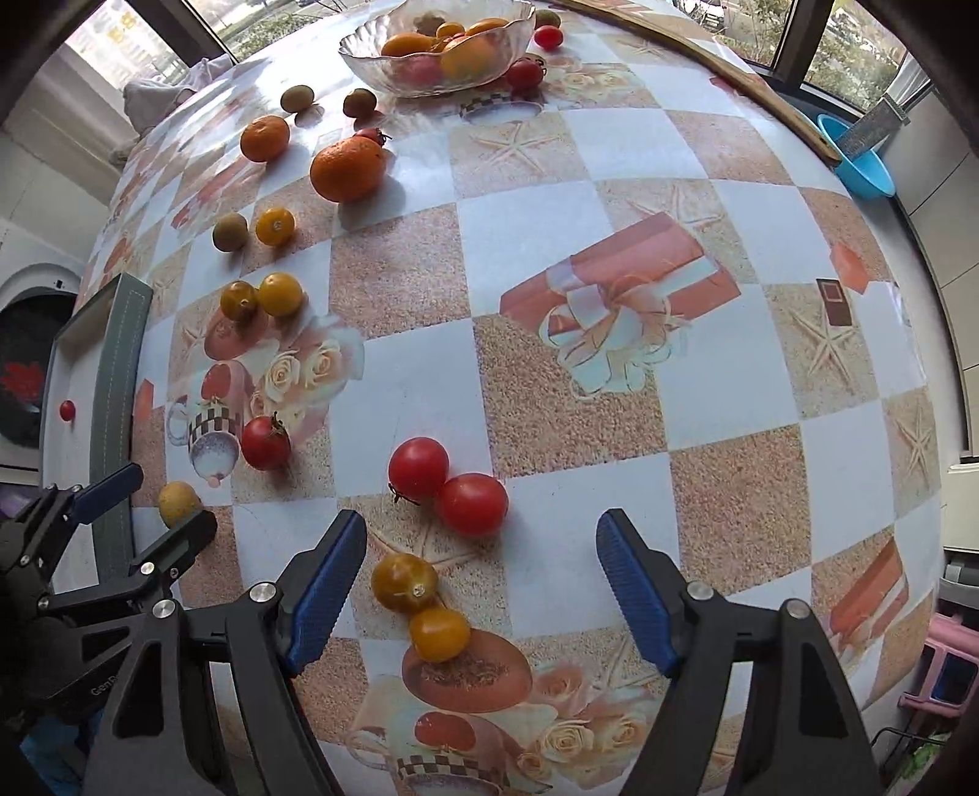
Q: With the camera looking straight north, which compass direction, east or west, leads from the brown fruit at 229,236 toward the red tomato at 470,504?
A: east
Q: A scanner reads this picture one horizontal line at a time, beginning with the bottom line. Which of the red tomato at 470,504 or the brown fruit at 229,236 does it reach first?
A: the red tomato
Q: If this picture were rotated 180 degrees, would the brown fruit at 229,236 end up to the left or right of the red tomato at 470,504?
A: right
